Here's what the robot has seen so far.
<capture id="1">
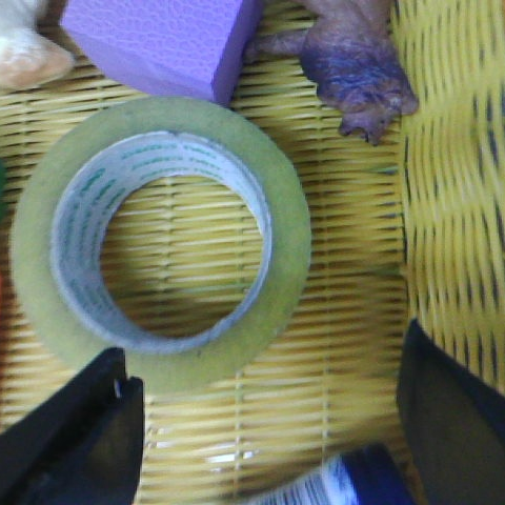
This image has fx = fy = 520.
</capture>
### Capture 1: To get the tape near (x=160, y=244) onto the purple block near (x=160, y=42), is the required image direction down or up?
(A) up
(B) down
A

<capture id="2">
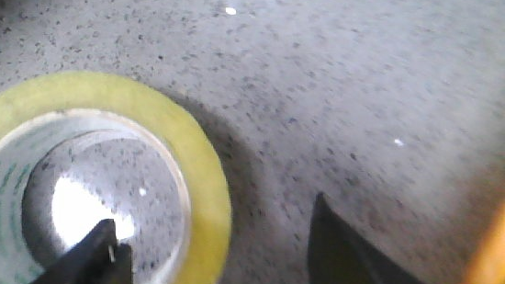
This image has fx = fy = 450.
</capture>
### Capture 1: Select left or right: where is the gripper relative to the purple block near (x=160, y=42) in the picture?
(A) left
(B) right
B

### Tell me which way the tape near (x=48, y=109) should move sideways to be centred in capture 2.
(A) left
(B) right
B

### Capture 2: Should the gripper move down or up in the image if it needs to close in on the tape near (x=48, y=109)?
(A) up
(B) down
A

